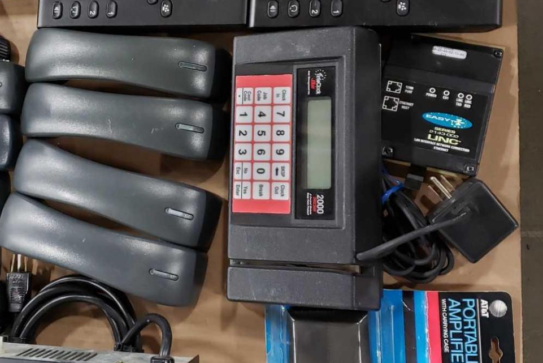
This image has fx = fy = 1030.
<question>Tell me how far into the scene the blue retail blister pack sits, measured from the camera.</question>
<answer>Looking through the camera, the blue retail blister pack is about 33.3 in away.</answer>
